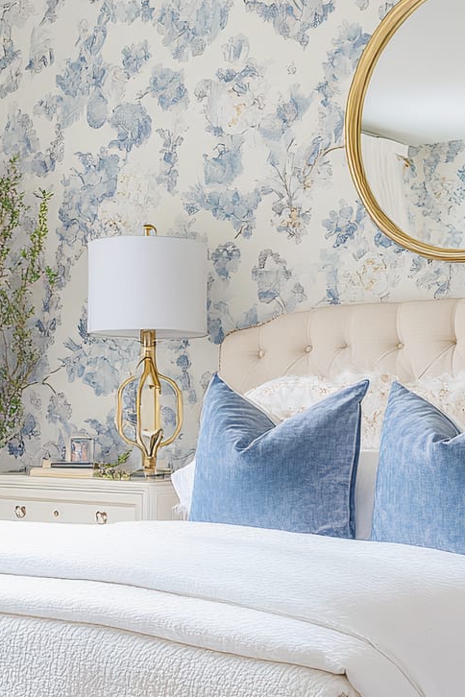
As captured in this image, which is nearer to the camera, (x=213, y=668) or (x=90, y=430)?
(x=213, y=668)

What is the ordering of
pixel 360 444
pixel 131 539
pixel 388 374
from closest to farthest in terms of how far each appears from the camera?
pixel 131 539
pixel 360 444
pixel 388 374

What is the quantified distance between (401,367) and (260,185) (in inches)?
35.0

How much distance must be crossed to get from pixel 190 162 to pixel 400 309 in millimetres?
1058

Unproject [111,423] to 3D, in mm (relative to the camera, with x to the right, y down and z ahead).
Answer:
(-434, 272, 4396)

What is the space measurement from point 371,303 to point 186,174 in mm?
931

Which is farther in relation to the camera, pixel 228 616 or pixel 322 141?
pixel 322 141

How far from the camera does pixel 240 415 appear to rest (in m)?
3.02

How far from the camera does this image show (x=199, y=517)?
288 centimetres

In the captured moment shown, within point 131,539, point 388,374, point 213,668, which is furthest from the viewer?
point 388,374

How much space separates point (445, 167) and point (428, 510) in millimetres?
1394

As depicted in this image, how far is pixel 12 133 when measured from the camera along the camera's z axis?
4760mm

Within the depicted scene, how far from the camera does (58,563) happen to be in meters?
2.06

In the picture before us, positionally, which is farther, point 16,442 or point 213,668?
point 16,442

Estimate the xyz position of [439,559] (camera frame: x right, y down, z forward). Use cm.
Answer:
(38, 39, 222)

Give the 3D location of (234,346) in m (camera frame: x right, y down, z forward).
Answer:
(0.01, -0.01, 3.96)

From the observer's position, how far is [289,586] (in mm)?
1840

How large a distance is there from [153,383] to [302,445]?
1365 millimetres

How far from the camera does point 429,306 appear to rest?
11.5ft

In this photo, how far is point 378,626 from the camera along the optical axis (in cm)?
170

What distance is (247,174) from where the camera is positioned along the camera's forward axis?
4.11 metres

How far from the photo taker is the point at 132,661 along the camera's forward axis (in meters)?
1.76

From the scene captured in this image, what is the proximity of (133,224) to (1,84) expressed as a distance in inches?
34.2
